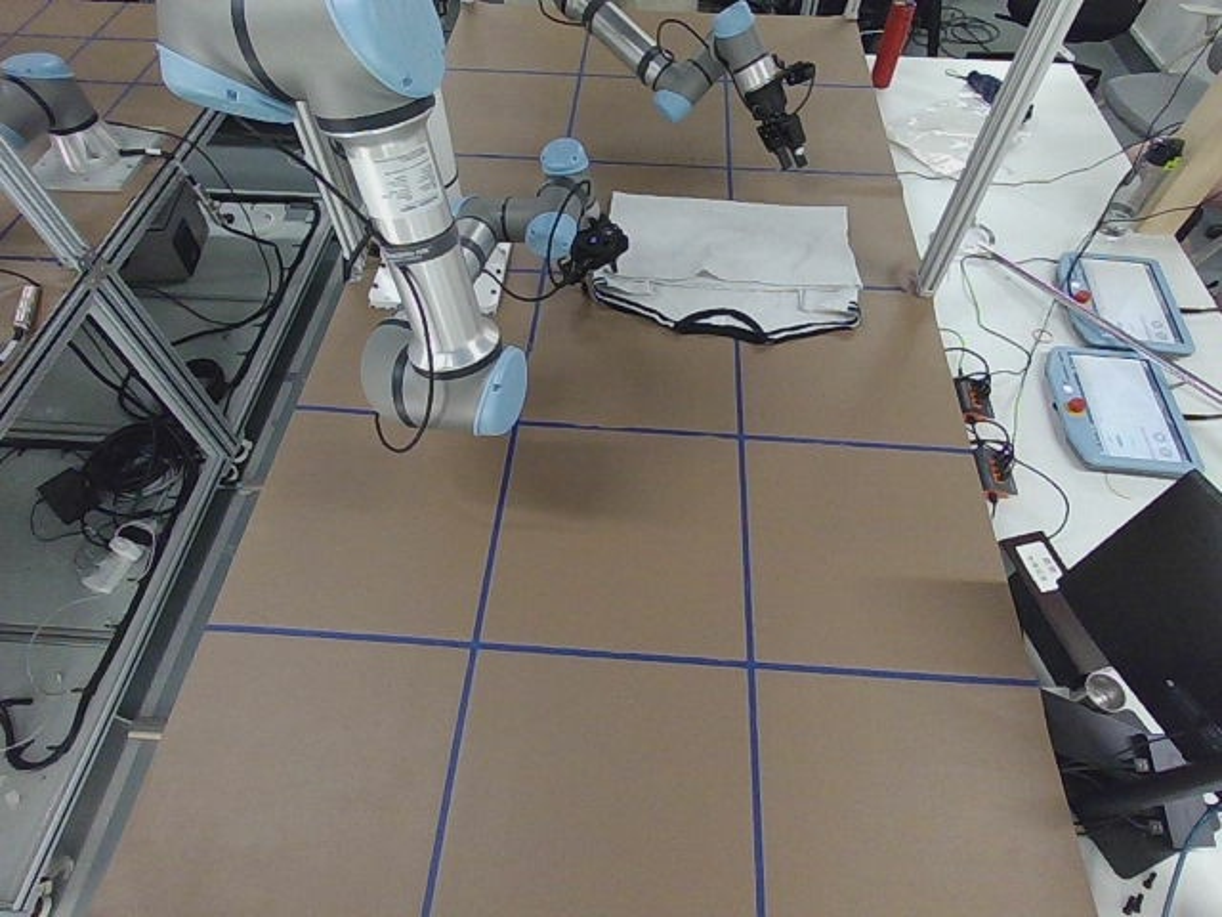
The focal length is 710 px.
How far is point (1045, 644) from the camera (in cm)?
110.3
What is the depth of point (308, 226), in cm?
266.7
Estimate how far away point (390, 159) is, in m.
0.69
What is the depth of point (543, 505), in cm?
115.7
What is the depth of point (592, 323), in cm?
139.9
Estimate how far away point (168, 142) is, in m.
1.78
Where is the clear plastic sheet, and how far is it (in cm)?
(944, 128), 197.1 cm
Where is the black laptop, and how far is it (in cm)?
(1150, 597), 87.1 cm
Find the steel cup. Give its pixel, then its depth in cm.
(1106, 688), 105.9 cm
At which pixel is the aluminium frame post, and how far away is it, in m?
(1049, 31), 1.015 m
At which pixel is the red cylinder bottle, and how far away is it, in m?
(896, 33), 1.982 m
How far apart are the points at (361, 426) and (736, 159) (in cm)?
110.9
